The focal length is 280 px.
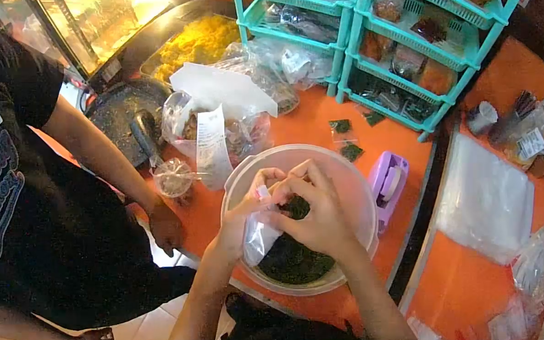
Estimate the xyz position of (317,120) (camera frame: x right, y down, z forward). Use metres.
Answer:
(0.130, -0.140, 0.787)

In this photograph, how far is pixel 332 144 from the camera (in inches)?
29.65

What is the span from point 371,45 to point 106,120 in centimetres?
82.8

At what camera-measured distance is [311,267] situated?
1.912 ft

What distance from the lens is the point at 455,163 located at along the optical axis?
0.590 metres

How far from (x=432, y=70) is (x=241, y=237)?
617 millimetres

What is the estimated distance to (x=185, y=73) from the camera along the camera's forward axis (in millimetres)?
632

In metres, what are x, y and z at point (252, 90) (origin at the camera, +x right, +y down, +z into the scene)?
(-0.041, -0.175, 0.606)

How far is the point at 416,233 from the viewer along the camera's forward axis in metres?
0.650

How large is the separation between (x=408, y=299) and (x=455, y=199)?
246 mm

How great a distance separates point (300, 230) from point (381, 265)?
0.400 metres

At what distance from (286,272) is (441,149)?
57.5 cm

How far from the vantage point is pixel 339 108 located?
0.808 metres

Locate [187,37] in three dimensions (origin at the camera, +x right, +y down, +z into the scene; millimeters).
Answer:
(-290, -471, 884)

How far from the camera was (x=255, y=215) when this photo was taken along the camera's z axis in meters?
0.381

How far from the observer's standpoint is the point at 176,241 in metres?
0.619

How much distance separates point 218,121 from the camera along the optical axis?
633mm

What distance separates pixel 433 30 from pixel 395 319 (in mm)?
651
